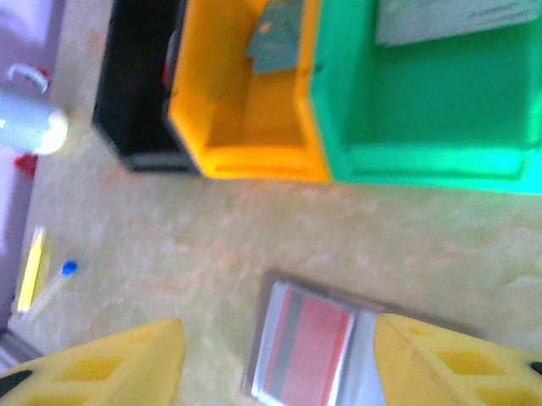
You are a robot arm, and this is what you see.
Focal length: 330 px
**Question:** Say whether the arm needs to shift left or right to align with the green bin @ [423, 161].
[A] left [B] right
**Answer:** B

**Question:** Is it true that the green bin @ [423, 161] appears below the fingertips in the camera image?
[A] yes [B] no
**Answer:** B

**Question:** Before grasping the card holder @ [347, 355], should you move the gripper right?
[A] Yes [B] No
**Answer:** A

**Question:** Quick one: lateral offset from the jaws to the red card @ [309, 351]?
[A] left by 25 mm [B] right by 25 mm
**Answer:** B

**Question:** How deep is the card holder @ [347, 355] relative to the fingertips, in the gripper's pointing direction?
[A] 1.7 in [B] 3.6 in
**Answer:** B

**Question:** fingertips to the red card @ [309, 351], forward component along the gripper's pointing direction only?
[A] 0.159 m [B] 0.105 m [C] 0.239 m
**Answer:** B

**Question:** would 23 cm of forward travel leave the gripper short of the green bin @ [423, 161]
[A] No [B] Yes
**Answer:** A

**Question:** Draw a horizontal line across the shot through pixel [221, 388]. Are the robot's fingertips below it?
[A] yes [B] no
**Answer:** B

